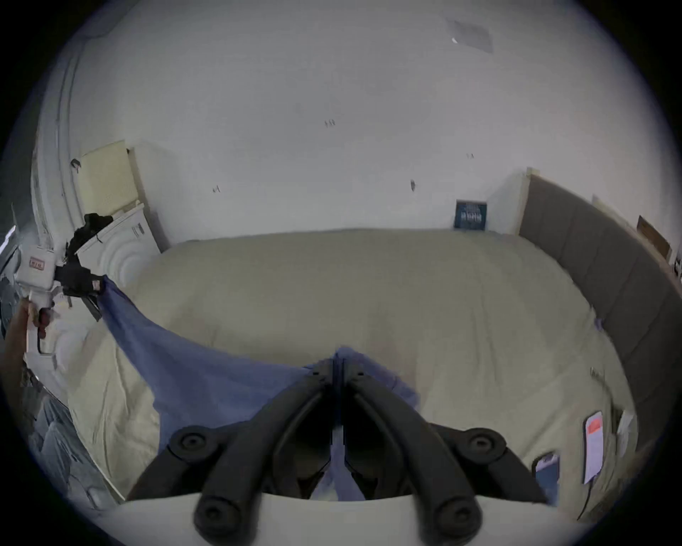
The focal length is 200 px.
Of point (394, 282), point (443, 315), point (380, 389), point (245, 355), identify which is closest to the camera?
point (380, 389)

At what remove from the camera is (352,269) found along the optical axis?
62.3 centimetres

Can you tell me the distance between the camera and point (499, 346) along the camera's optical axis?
33.3cm

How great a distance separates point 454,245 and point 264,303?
0.71 m

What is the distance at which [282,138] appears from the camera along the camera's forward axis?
0.72 meters

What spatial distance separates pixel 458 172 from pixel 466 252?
38.4 centimetres

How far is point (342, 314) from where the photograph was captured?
0.47 meters

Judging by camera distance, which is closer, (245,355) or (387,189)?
(245,355)

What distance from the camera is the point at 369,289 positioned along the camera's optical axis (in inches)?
21.24

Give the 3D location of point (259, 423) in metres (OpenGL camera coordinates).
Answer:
(-0.028, -0.051, -0.053)

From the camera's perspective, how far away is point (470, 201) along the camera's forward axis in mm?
794

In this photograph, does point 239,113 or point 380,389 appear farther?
point 239,113

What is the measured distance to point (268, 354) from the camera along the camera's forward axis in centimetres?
39.4

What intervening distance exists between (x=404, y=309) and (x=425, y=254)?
28.4cm

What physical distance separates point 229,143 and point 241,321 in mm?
834

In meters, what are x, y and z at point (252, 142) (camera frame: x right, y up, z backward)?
(-0.405, 0.597, -0.739)

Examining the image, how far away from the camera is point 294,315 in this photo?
483mm

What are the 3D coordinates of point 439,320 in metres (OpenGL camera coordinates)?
(0.228, -0.108, -0.424)

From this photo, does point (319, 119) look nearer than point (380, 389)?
No

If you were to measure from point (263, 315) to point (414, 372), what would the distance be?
0.38m

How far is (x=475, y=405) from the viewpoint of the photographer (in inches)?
10.01

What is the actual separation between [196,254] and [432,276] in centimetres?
104.8

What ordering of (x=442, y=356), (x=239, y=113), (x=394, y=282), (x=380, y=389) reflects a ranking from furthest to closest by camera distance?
(x=239, y=113)
(x=394, y=282)
(x=442, y=356)
(x=380, y=389)
